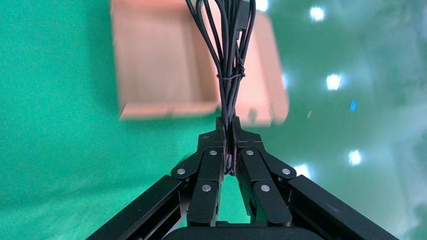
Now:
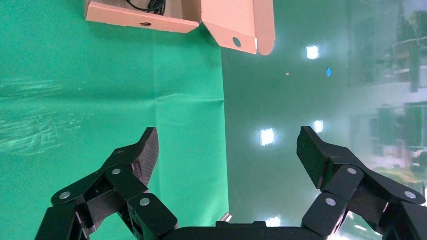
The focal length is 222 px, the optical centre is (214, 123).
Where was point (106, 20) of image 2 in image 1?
[136, 118]
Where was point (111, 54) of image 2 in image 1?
[141, 147]
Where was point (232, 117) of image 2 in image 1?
hidden
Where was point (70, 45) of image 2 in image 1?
[106, 145]
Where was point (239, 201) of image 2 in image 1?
out of view
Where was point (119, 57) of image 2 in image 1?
[148, 148]
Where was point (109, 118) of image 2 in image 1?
hidden
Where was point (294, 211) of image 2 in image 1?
out of view
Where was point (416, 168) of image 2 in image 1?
out of view
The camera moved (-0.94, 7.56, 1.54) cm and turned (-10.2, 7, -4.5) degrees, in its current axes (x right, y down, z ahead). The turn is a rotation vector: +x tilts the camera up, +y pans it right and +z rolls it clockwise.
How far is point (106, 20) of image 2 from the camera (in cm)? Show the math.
Same point in image 1: (136, 118)
Lens distortion: small
Without the rotation = (136, 118) rotated by (10.2, -7, 4.5) degrees = (104, 69)
Disparity in y = 69 - 20 = 49 px
Pixels from centre = 69 - 123 = -54 px
Depth = (focal length * move down - pixels from centre * move ahead) / disparity = (222 * 7.56 - (-54) * 1.54) / 49 = (1678.32 - (-83.16)) / 49 = 1761.48 / 49 = 35.9 cm
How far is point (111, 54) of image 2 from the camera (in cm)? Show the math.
Same point in image 1: (141, 147)
Lens distortion: small
Without the rotation = (141, 147) rotated by (10.2, -7, 4.5) degrees = (109, 100)
Disparity in y = 100 - 54 = 46 px
Pixels from centre = 100 - 123 = -23 px
Depth = (focal length * move down - pixels from centre * move ahead) / disparity = (222 * 7.56 - (-23) * 1.54) / 46 = (1678.32 - (-35.42)) / 46 = 1713.74 / 46 = 37.3 cm
